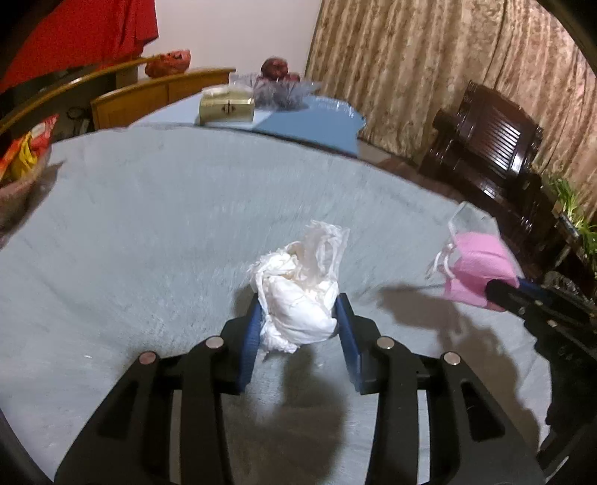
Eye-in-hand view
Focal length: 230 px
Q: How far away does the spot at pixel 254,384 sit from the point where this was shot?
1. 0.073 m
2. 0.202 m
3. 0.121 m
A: 3.
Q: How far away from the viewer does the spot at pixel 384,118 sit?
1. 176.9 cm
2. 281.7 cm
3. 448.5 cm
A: 1.
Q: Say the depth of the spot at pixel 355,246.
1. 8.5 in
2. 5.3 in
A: 1.
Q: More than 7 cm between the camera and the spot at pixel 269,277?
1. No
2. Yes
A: 2.
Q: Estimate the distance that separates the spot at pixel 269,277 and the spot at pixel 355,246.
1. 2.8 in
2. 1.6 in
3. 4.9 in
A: 3.
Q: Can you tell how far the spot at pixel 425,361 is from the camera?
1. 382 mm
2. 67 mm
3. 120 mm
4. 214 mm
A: 2.
